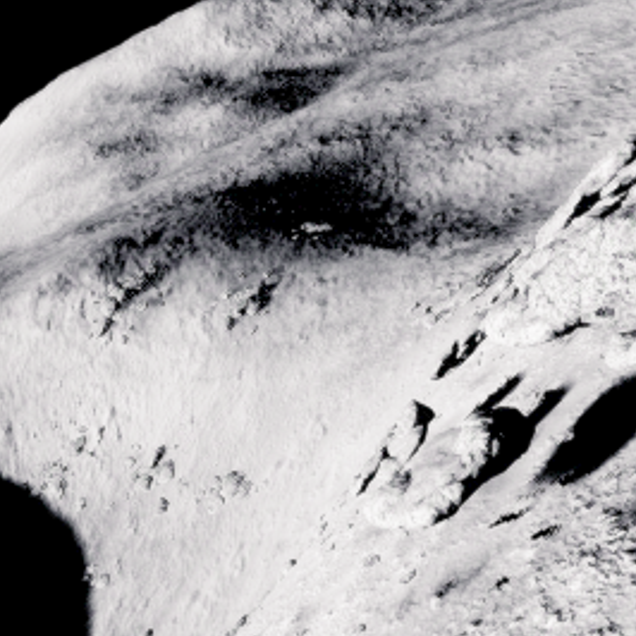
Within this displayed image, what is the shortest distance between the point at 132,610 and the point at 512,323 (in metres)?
40.7

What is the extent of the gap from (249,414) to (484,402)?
139 feet

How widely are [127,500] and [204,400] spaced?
337 inches

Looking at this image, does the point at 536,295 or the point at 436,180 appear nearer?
the point at 536,295

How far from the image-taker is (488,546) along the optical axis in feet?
13.2

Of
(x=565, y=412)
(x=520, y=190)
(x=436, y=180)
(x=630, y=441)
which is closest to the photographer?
(x=630, y=441)

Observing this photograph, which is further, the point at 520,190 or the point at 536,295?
the point at 520,190

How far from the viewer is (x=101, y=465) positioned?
56951 millimetres

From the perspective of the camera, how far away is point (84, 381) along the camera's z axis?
62906mm

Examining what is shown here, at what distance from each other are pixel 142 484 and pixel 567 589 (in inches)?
2054

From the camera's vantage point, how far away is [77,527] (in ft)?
175

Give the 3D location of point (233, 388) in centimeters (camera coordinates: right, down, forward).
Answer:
(-569, 510, 5322)

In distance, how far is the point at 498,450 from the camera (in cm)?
360

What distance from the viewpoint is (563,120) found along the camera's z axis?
70.4 metres

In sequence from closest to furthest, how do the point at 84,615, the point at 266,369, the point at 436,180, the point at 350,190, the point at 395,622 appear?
the point at 395,622 → the point at 84,615 → the point at 266,369 → the point at 436,180 → the point at 350,190

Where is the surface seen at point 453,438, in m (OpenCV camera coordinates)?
(0.76, 0.68, 4.15)

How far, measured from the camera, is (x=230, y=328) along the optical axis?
5844cm

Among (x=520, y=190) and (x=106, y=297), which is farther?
(x=106, y=297)

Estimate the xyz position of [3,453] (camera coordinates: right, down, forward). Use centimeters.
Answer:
(-2480, 1109, 6248)

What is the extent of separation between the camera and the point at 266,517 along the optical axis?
3738 centimetres

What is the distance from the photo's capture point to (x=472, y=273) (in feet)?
139

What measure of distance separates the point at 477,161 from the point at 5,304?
149 ft

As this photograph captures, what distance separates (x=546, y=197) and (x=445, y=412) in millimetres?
49086
